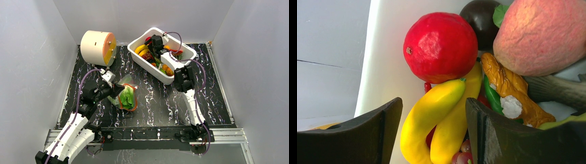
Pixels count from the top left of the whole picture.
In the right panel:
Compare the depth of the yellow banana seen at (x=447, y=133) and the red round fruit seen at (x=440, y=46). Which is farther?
yellow banana

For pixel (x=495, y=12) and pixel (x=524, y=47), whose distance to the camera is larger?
pixel (x=495, y=12)

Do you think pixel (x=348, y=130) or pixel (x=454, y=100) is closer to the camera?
pixel (x=348, y=130)

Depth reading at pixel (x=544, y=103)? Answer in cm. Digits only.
15.4

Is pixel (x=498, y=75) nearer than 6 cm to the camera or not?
no

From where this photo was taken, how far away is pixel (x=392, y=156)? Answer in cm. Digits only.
21.0

